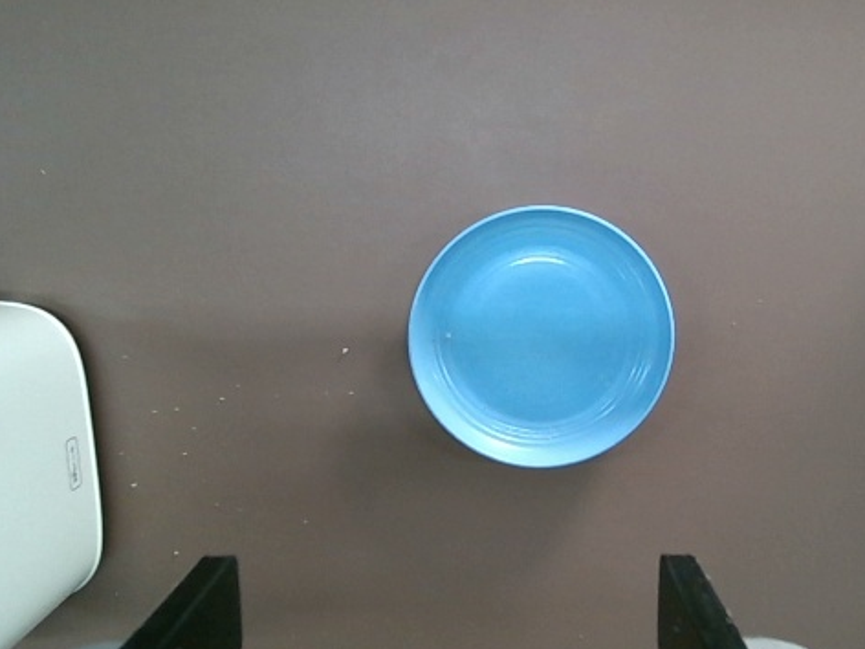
**Work out how far the blue plate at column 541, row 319 is from the camera's viewpoint. No need to be exact. Tell me briefly.**
It's roughly 55 centimetres from the lens.

**In gripper-forward terms, how far away is the white toaster from the tips? No need to be exact. Tell me briefly.**
26 centimetres.

**Estimate the left/right move needed to align the gripper with the blue plate. No need to be exact. Tell me briefly.**
Should be 4 centimetres right.

**left or right of the gripper, the white toaster? Tell me briefly.**
For the white toaster, it's left.

